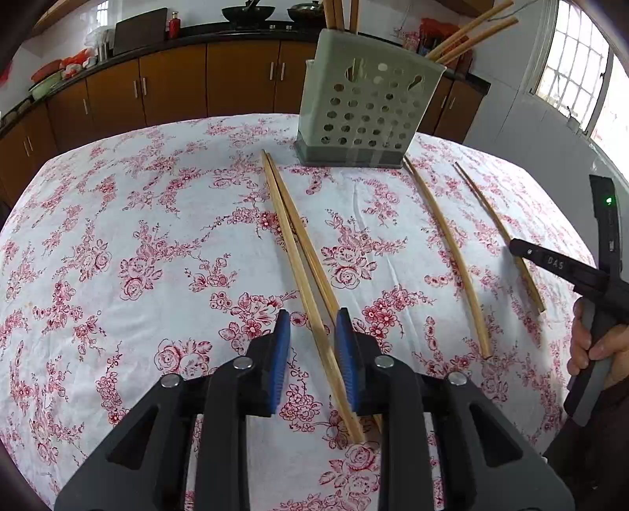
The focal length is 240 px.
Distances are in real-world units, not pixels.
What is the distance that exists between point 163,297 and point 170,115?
1.376 metres

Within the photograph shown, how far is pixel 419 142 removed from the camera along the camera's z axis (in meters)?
0.352

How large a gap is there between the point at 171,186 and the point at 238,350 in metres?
0.163

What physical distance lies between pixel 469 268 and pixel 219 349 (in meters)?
0.207

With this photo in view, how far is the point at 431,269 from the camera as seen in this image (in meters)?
0.178

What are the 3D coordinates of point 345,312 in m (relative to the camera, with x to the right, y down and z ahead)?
(0.016, 0.028, 0.118)

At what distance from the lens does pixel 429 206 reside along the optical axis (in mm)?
231

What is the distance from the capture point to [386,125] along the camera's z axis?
218 millimetres

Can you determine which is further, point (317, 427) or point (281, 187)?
point (281, 187)

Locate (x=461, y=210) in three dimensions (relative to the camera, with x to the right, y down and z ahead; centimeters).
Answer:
(17.3, -5.2, 24.3)

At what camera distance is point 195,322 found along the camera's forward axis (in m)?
0.124

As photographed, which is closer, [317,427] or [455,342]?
[317,427]

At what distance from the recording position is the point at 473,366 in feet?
0.424

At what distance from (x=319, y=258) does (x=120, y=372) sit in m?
0.151

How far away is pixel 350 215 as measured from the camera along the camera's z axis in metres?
0.200

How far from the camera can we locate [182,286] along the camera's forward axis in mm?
136

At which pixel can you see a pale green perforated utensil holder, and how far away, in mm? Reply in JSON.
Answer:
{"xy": [366, 106], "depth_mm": 195}

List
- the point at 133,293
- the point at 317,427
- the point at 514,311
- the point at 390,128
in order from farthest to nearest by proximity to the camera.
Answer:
the point at 390,128, the point at 514,311, the point at 133,293, the point at 317,427
